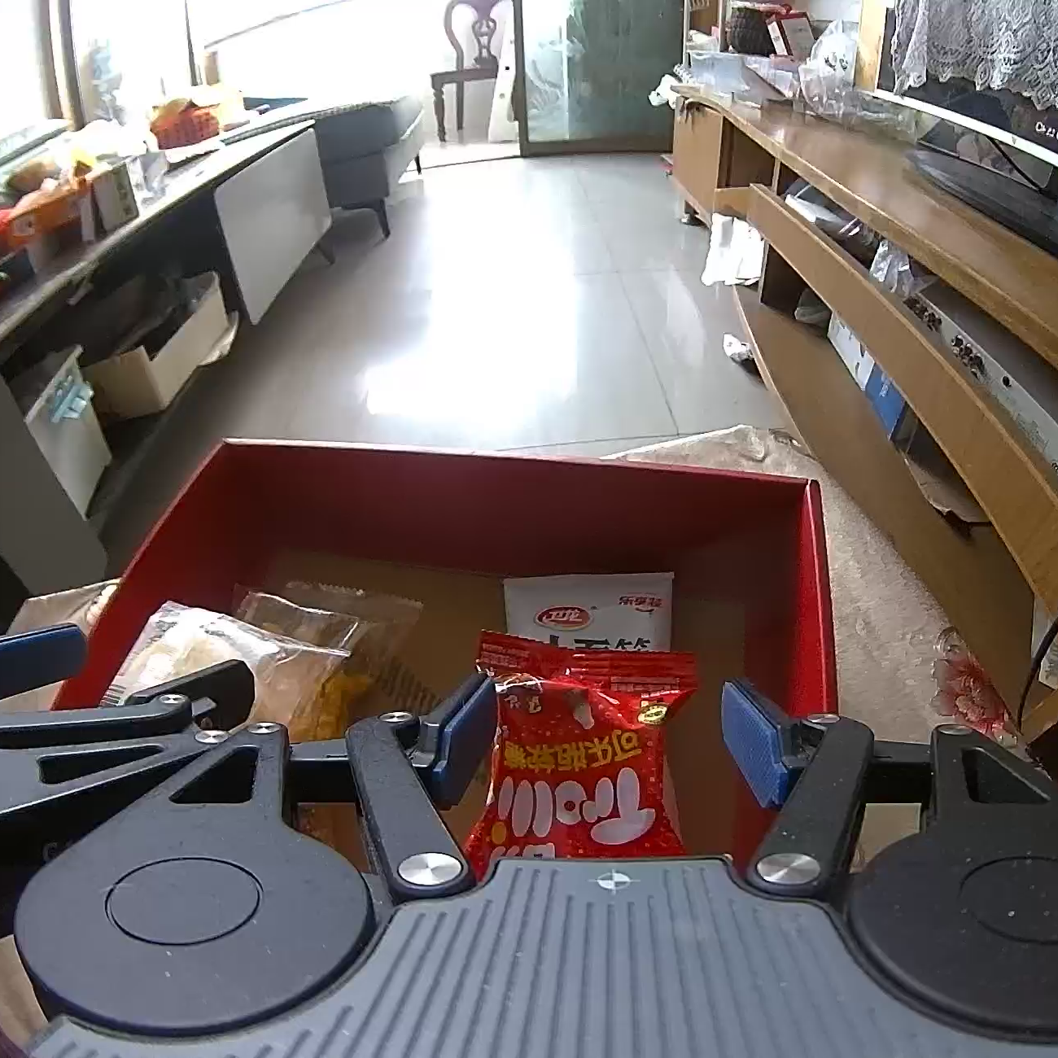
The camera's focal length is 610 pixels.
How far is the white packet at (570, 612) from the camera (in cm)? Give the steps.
Real span ≈ 6.7 cm
Edges: (505, 612), (671, 612)
Apparent span = 671 - 505 = 166 px
Distance = focal length × real span / apparent span = 610 × 6.7 / 166 = 24.6 cm
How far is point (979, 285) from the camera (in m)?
0.295
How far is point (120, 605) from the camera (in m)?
0.190
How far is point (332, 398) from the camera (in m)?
0.867
